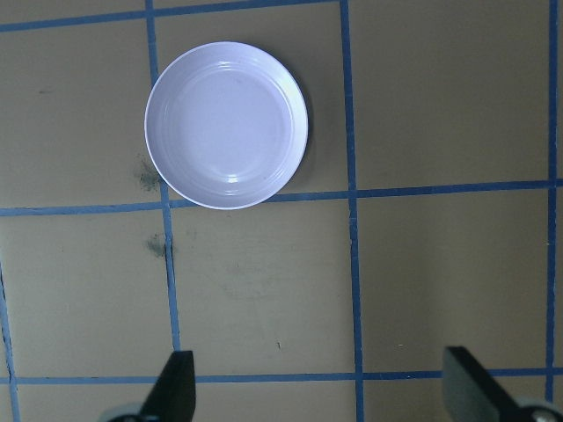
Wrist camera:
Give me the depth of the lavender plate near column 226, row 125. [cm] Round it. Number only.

51

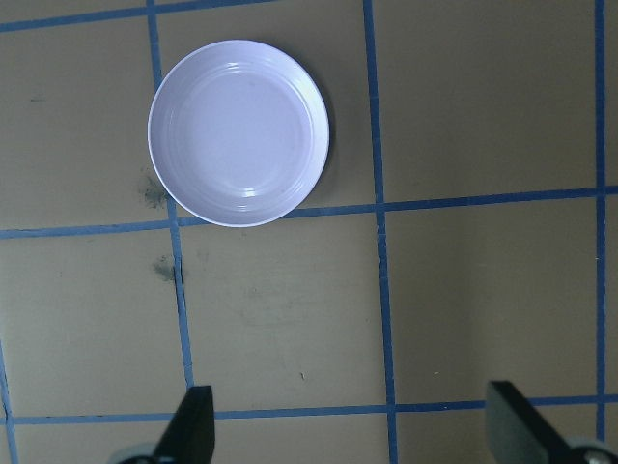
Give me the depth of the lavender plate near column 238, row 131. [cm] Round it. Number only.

50

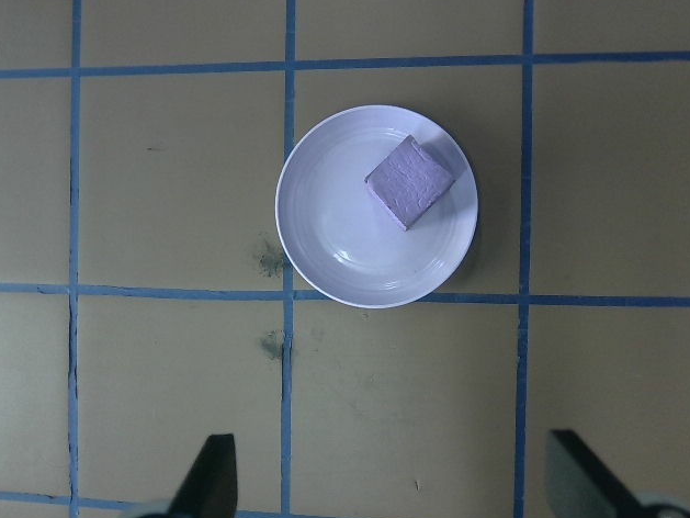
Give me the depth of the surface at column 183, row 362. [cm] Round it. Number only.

55

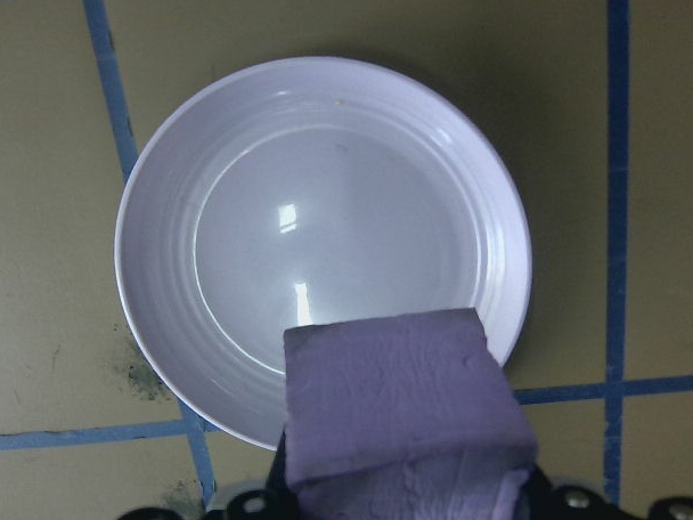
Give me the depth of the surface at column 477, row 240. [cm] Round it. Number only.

26

